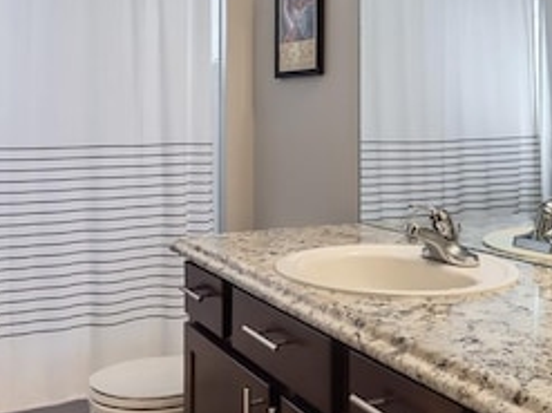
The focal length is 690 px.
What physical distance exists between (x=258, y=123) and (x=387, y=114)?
0.77 meters

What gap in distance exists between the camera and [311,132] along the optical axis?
7.46ft

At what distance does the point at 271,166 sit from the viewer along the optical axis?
8.38ft

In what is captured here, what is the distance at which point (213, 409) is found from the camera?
5.49 feet

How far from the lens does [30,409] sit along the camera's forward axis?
8.52 feet

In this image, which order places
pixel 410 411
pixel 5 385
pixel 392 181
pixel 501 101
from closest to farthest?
1. pixel 410 411
2. pixel 501 101
3. pixel 392 181
4. pixel 5 385

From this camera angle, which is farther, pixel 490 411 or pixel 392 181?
pixel 392 181

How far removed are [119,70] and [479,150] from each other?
1.39 metres

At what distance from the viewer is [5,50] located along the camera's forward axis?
2.37m

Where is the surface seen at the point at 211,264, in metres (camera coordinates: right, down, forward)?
(-0.14, 0.12, 1.61)

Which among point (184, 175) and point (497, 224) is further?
point (184, 175)

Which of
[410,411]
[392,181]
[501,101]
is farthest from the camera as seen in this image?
[392,181]

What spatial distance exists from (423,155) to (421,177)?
0.20ft

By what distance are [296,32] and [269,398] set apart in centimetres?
132

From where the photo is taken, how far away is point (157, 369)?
232 centimetres

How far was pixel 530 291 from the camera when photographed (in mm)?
1218

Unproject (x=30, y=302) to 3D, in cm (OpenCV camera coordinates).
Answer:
(-85, 32, 250)

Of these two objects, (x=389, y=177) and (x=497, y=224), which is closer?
(x=497, y=224)

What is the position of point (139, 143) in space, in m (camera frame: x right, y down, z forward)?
(-0.50, -0.24, 2.56)

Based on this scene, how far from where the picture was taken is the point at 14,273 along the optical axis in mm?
2469

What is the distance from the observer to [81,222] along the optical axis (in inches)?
99.4

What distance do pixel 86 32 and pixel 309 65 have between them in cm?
84

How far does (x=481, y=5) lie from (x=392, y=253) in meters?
0.65
